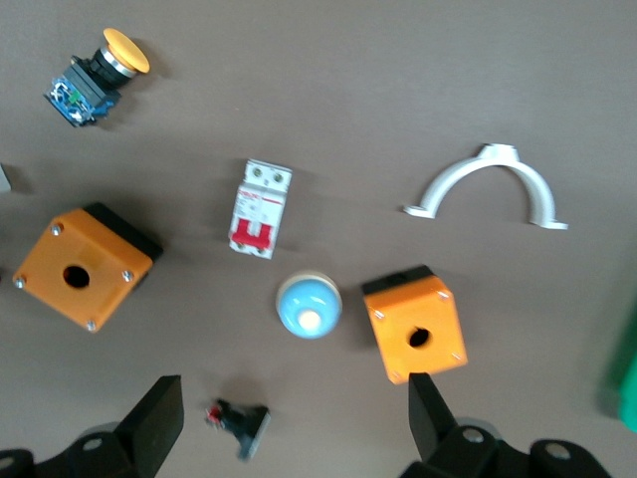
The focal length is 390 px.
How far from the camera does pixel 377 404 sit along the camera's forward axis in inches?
17.31

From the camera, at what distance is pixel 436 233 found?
381 mm

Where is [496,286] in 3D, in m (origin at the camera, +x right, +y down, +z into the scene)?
(0.184, 0.048, 0.402)

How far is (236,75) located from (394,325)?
0.257m

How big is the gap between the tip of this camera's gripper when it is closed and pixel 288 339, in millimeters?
250

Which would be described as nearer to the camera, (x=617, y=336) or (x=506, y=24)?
(x=506, y=24)

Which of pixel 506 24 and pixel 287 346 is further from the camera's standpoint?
pixel 287 346

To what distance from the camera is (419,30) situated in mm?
326

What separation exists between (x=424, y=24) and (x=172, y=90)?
0.733ft

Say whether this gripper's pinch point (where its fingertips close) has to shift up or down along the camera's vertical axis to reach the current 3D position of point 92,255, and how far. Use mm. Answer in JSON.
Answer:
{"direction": "up", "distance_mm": 48}

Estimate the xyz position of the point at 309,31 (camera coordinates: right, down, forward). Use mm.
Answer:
(-10, -177, 323)

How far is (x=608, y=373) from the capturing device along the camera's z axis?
1.445ft

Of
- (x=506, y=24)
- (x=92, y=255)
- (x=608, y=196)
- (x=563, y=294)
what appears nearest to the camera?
(x=92, y=255)

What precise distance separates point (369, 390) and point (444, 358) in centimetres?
12.0

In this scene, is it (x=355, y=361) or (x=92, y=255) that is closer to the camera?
(x=92, y=255)

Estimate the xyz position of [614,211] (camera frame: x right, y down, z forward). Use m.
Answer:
(0.295, -0.029, 0.382)

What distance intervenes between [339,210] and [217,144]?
0.419 feet

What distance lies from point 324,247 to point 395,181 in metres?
0.093

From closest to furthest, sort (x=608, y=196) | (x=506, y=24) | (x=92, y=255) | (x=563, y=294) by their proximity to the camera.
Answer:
(x=92, y=255)
(x=506, y=24)
(x=608, y=196)
(x=563, y=294)

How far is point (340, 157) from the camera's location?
1.166 ft

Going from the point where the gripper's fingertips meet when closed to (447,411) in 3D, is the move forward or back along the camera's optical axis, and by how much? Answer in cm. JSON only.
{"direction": "back", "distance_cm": 4.5}

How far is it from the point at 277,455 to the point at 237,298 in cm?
21.0

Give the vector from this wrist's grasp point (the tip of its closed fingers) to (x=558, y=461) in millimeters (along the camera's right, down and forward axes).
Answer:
(68, -7, -73)

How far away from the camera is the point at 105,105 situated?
0.316m

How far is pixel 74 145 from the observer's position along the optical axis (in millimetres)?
343

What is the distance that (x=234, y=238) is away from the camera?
11.88 inches

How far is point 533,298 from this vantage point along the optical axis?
408mm
